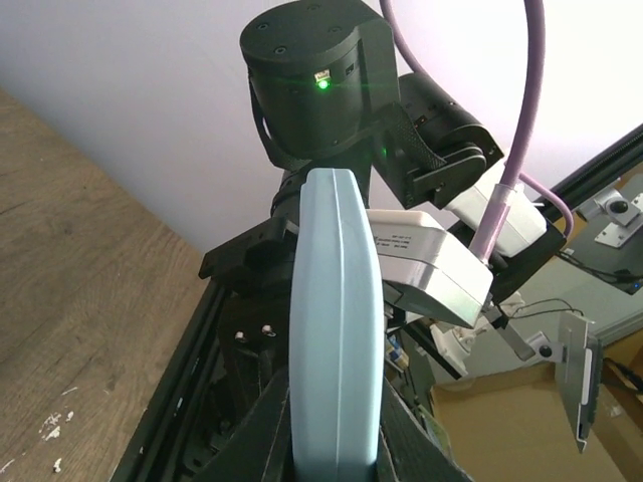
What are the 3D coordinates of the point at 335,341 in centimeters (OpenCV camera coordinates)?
(0.1, 1.5, 6.1)

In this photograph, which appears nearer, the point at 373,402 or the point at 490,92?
the point at 373,402

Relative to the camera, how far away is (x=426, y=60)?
611mm

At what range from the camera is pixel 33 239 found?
44.8 centimetres

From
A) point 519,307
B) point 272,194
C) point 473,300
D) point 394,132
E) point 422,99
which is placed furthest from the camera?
point 519,307

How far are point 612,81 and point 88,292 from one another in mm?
822

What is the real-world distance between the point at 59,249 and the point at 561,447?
3.381m

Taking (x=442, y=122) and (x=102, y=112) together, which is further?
(x=102, y=112)

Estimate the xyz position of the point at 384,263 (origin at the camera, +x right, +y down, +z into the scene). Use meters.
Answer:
(0.022, 0.007, 0.150)

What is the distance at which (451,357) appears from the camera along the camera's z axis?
139.9 cm

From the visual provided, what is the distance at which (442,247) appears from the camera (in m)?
0.139

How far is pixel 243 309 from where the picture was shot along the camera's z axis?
7.35 inches

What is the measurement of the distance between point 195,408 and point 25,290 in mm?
224

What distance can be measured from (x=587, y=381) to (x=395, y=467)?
644 millimetres

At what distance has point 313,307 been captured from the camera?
63mm

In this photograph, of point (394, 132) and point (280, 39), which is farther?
point (394, 132)

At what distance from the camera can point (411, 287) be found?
5.50 inches

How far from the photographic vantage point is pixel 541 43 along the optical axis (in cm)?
16.6

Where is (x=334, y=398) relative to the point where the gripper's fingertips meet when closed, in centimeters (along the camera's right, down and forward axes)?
(0.1, -1.1, -3.5)

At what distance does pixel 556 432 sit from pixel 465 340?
7.125ft

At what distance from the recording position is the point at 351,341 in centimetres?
6.1

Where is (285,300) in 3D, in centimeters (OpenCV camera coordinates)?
(-1.8, 2.5, 17.6)

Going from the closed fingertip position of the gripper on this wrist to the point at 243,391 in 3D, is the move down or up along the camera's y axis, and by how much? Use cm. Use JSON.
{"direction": "down", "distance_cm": 3.4}

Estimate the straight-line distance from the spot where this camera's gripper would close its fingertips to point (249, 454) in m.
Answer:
0.040

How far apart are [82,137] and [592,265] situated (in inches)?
35.15

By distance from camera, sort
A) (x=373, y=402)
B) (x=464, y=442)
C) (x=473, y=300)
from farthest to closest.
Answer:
(x=464, y=442)
(x=473, y=300)
(x=373, y=402)

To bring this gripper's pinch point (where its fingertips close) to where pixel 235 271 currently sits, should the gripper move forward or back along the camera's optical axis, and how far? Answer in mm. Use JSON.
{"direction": "forward", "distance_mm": 88}
